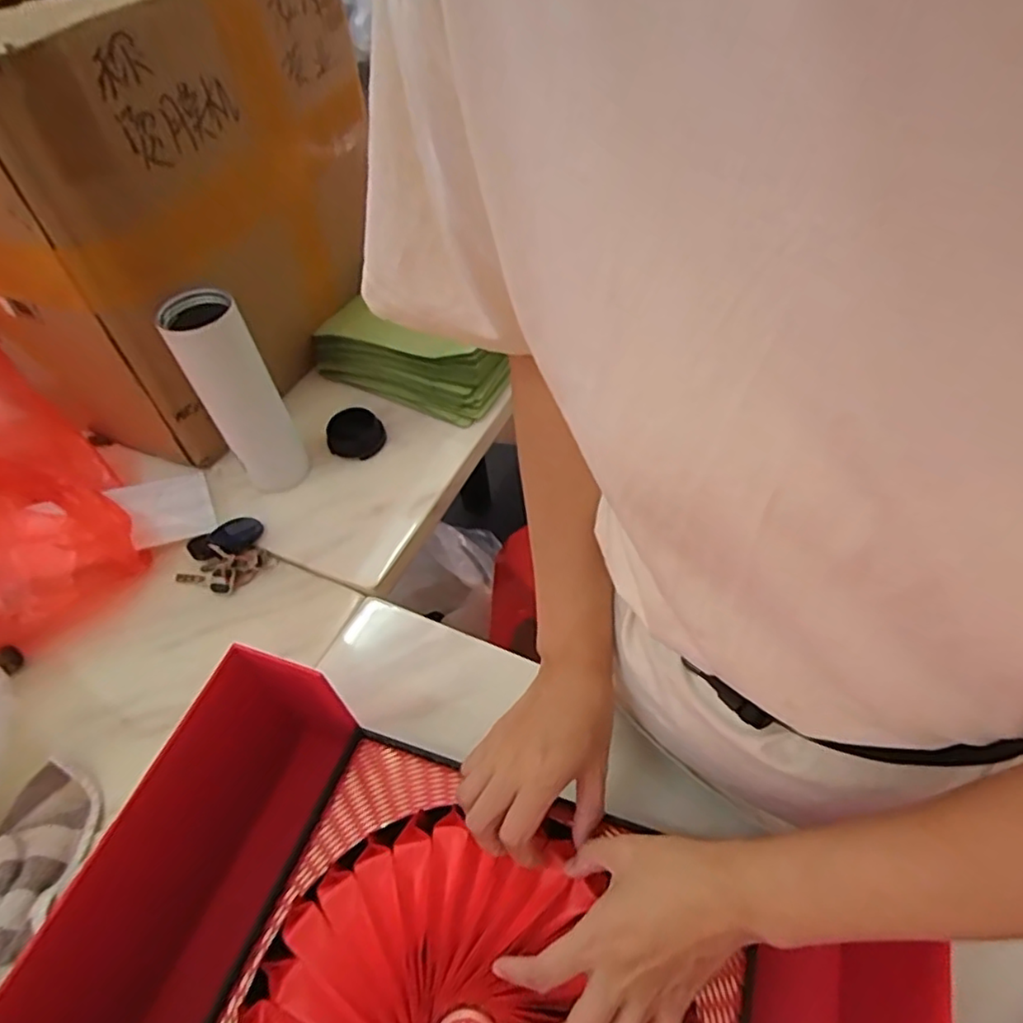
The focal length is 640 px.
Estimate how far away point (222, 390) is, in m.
0.616
